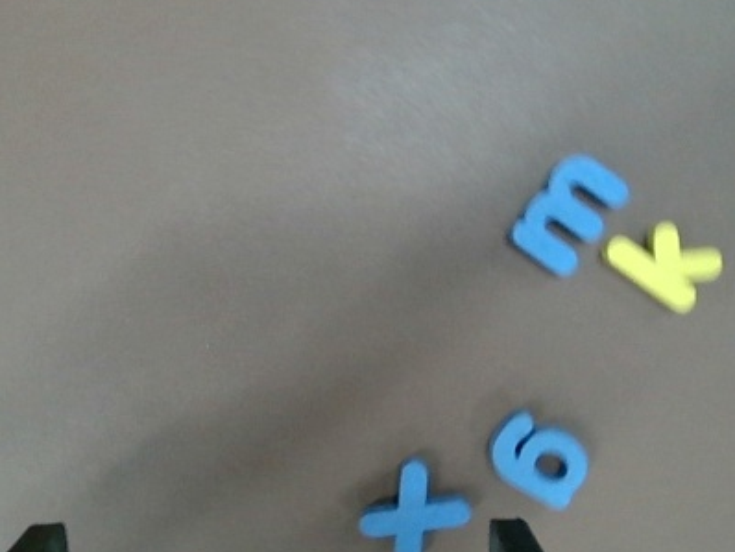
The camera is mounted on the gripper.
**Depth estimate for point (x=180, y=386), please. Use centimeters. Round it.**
25 centimeters

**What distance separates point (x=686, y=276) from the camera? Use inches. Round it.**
9 inches

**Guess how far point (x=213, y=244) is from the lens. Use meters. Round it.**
0.24 meters

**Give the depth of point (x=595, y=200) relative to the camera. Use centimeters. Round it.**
24 centimeters

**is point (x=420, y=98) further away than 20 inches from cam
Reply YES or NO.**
NO

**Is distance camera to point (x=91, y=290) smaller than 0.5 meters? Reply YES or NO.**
YES

